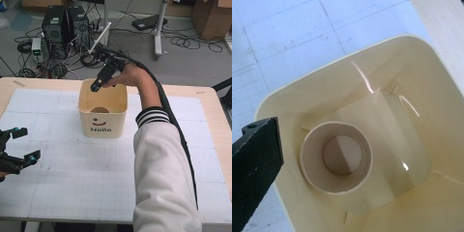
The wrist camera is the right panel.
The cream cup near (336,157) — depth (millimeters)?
287 mm

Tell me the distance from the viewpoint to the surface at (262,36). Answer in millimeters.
329 mm

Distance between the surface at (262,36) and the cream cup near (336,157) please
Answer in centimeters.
21.8 cm

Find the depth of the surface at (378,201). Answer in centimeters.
28.0 cm

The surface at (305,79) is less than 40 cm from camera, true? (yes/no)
Yes

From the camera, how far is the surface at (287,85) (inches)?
6.4 in

